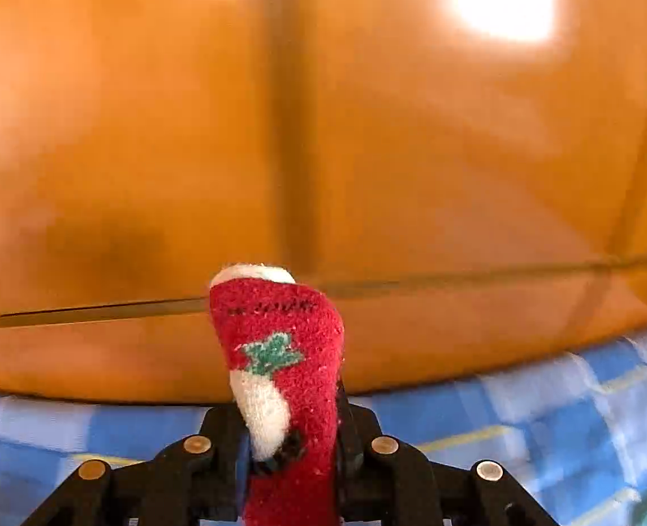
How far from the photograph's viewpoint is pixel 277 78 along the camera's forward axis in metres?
0.180

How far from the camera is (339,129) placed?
205 mm

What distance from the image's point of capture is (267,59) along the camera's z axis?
0.171 metres

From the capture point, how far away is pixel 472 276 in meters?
0.300

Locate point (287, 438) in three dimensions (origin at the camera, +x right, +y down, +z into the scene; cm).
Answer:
(-0.9, 4.5, 8.1)

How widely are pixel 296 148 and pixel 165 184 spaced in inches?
3.49

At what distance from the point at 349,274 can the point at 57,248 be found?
24.1cm

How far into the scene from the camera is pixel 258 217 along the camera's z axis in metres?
0.236

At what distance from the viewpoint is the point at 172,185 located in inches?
8.28

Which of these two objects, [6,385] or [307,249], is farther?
[6,385]

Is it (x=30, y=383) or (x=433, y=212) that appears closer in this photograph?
(x=433, y=212)

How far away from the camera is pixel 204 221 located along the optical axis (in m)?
0.231

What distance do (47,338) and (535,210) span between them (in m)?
0.495

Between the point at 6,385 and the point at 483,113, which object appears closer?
the point at 483,113

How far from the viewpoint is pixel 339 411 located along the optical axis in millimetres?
91

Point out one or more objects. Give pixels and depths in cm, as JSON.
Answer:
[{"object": "wooden panelling", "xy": [121, 118], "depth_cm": 17.5}]

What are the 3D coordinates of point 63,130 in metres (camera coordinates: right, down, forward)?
(-0.166, -0.091, 0.168)

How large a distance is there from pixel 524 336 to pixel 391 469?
0.394 metres
